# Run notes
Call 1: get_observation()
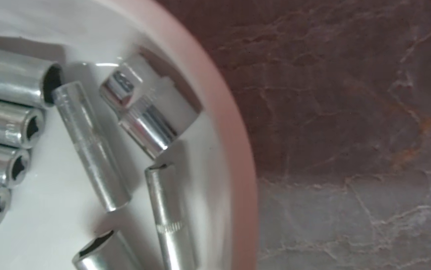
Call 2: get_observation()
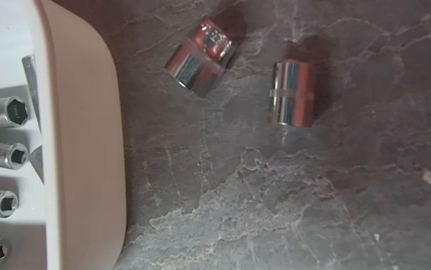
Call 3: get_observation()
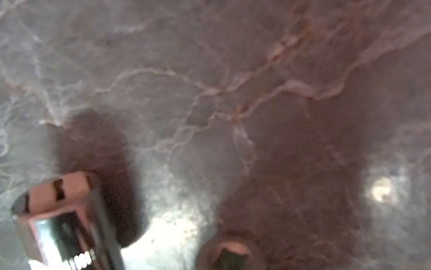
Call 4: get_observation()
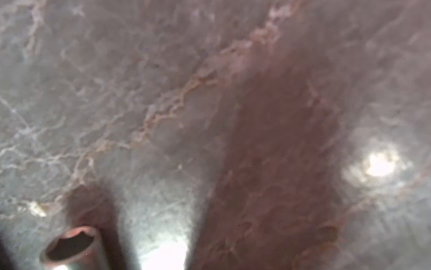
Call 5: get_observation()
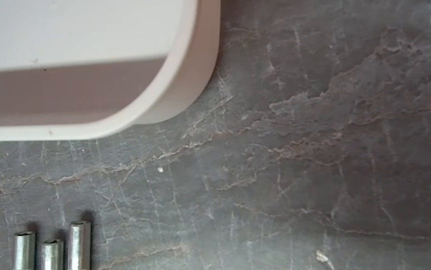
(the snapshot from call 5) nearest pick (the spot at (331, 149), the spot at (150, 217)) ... spot at (331, 149)
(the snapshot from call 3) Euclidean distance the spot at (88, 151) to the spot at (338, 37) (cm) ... 6
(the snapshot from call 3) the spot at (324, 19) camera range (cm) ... 7
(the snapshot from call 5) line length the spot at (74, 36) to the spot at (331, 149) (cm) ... 17
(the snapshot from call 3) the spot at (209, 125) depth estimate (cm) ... 8
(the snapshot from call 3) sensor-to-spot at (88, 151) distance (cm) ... 9
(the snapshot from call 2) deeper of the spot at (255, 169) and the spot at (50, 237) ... spot at (255, 169)
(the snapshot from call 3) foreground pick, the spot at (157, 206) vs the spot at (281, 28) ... spot at (281, 28)
